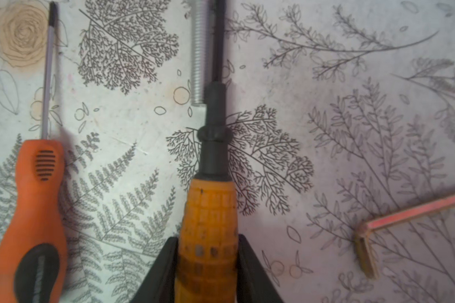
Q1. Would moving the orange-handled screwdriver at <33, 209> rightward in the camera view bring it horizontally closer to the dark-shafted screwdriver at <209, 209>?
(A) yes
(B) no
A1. (A)

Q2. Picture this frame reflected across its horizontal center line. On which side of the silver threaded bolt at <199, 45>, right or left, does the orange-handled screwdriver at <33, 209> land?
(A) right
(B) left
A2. (B)

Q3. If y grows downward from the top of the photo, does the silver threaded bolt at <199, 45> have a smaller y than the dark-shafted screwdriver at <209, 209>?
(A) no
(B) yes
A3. (B)

